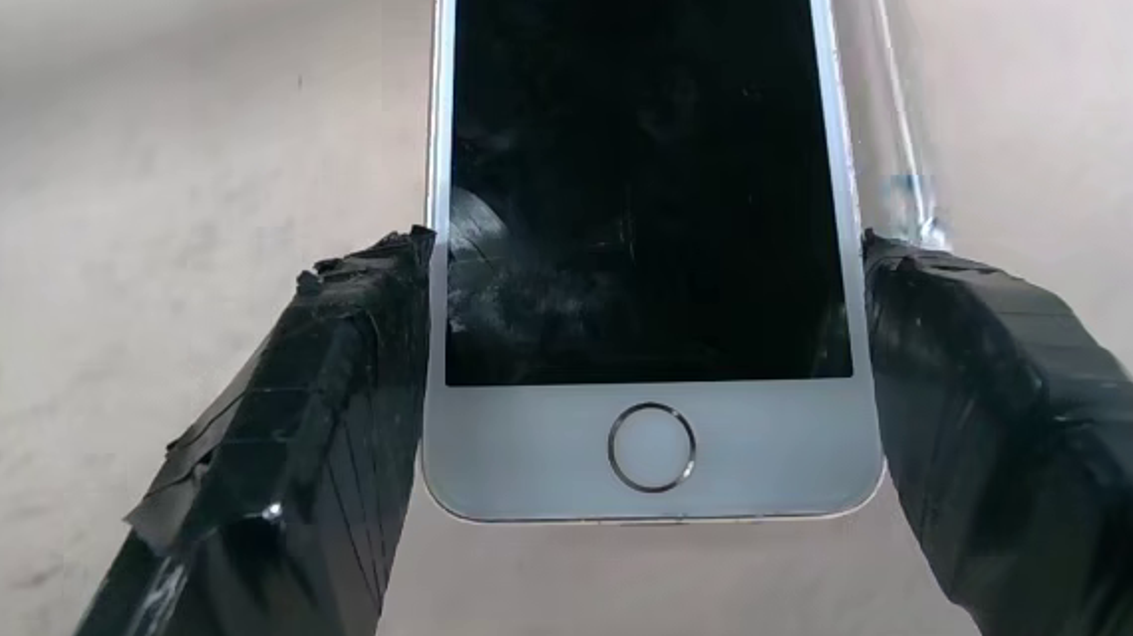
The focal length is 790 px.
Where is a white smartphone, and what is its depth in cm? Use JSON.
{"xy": [635, 136], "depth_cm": 10.8}
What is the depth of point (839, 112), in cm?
11.0
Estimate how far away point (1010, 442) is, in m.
0.062
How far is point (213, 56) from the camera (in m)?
0.139
